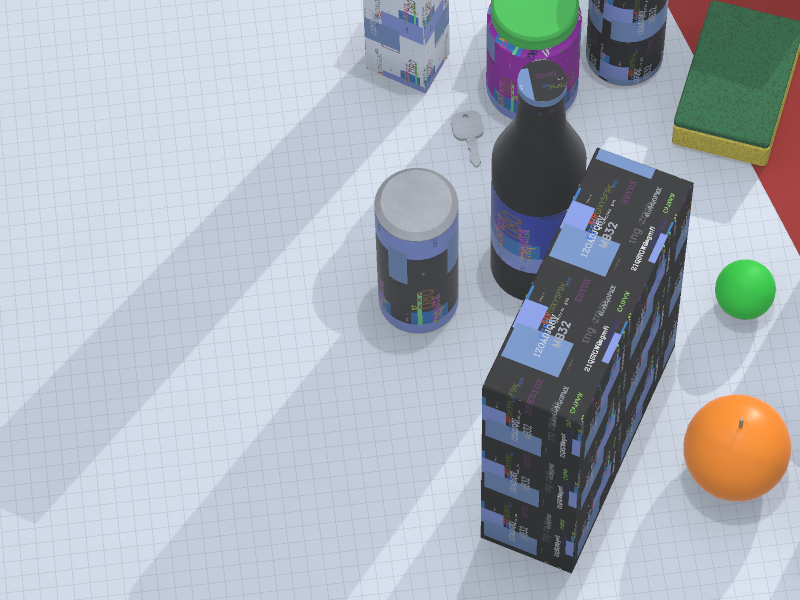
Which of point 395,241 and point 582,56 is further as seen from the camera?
point 582,56

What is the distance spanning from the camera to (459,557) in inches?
88.48

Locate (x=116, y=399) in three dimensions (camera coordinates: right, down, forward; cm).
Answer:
(-18.5, 6.5, 230.4)

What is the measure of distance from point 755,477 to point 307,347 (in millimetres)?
313

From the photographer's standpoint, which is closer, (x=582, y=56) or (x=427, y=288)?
(x=427, y=288)

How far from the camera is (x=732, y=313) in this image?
2.31 m

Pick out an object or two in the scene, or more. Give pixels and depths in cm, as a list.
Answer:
- sponge (737,83): 237.4 cm
- box (583,359): 206.9 cm

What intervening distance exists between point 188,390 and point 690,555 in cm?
34.5

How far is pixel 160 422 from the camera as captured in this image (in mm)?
2296

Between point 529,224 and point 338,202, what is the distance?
18.0 cm

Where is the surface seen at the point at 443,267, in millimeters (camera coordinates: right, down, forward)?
(28, -21, 2251)

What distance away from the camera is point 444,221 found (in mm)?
2210

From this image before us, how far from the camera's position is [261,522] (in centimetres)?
226.1

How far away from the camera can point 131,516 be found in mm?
2265

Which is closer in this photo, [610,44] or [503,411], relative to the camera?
[503,411]

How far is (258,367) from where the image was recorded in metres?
2.31

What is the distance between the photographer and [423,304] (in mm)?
2283

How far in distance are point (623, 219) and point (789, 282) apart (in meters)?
0.26
